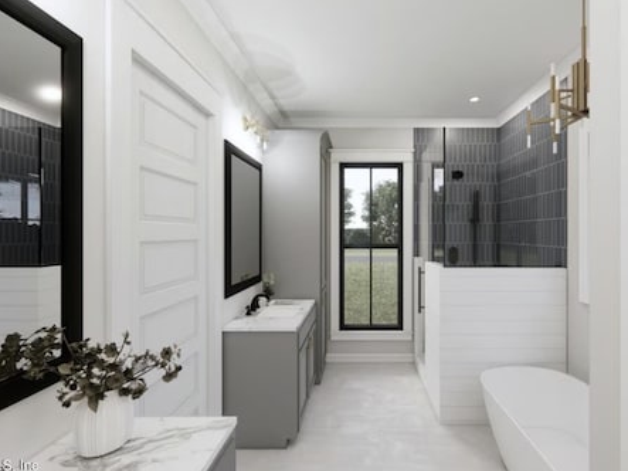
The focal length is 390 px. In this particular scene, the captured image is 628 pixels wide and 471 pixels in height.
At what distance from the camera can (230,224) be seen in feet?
8.34

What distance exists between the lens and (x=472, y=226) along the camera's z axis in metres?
3.64

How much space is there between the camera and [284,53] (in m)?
0.56

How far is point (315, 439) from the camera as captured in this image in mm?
2615

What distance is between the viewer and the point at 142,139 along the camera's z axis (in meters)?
1.44

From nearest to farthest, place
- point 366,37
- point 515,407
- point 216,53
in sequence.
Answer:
point 216,53
point 366,37
point 515,407

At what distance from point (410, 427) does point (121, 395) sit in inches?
86.4

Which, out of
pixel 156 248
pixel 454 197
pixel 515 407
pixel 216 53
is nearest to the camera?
pixel 216 53

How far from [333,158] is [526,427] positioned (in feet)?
9.59

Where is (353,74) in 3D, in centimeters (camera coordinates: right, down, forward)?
(20, -77, 183)

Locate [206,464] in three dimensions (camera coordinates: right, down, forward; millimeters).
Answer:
(-276, 603, 1075)

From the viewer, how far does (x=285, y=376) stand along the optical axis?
98.8 inches

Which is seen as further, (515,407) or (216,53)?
(515,407)

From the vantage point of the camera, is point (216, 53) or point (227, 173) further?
point (227, 173)

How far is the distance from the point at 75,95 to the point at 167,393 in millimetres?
1303

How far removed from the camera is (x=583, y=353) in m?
2.32

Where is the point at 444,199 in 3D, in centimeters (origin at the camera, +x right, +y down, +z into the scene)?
(111, -31, 316)

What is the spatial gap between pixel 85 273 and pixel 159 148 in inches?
21.9

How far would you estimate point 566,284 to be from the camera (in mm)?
2516

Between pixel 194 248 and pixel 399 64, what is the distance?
1273 millimetres

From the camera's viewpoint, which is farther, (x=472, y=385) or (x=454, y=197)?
(x=454, y=197)

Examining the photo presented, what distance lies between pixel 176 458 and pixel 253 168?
7.58ft

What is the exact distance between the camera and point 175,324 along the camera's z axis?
1826 millimetres
